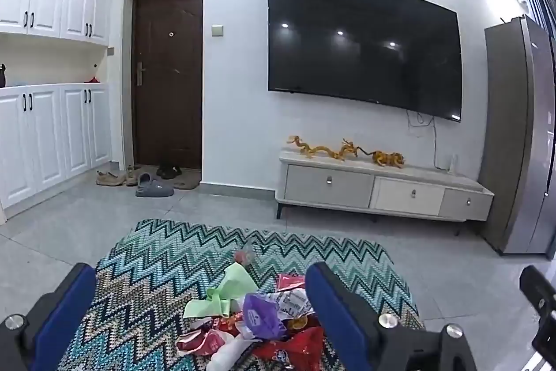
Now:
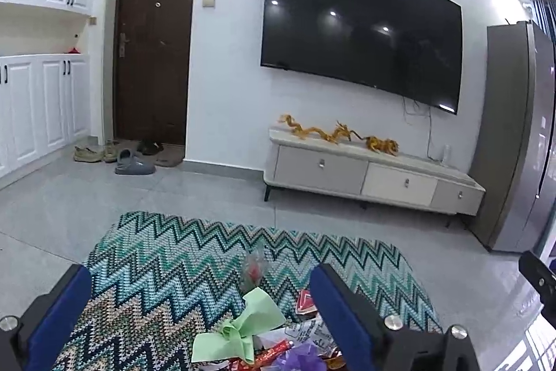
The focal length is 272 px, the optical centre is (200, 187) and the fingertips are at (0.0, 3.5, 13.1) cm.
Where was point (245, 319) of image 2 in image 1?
[224, 285]
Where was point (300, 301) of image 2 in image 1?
[279, 283]
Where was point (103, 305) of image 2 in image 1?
[120, 284]
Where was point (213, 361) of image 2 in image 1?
[199, 317]
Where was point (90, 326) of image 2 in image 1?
[108, 297]
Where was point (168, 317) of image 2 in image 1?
[170, 292]
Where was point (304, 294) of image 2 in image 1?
[282, 277]
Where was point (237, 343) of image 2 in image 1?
[217, 302]
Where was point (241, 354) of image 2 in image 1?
[219, 310]
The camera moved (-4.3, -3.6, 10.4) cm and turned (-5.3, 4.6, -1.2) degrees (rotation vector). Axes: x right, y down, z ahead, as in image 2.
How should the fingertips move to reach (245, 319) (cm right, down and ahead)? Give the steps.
Same point in image 1: (224, 285)
Lens distortion: too large to triangulate
Depth by eye ≈ 24.9 cm
Right of the camera ≈ 4.5 cm
Down from the camera ≈ 13.3 cm
Offset = (right, down, depth) - fingertips = (4.5, 13.3, 24.9) - (0.0, 3.5, 13.1) = (4.5, 9.8, 11.8) cm
Would closing now pinch that exact spot? no
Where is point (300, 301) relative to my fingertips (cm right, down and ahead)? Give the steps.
Same point in image 1: (279, 283)
Lens distortion: too large to triangulate
Depth by eye ≈ 32.5 cm
Right of the camera ≈ 13.4 cm
Down from the camera ≈ 15.3 cm
Offset = (right, down, depth) - fingertips = (13.4, 15.3, 32.5) - (0.0, 3.5, 13.1) = (13.4, 11.8, 19.4) cm
Would closing now pinch that exact spot? no
